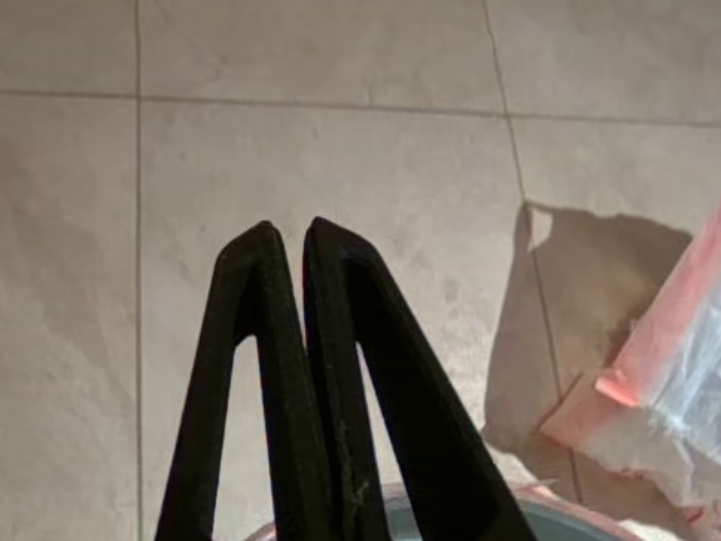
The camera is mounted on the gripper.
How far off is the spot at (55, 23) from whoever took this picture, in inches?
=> 31.4 in.
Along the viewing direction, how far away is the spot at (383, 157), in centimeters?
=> 82.2 cm.
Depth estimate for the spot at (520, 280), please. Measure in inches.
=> 31.4 in.
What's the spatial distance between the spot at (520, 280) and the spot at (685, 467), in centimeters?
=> 24.1 cm.
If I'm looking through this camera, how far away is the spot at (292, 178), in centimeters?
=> 78.9 cm.
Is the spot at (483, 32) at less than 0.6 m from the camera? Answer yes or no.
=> No.
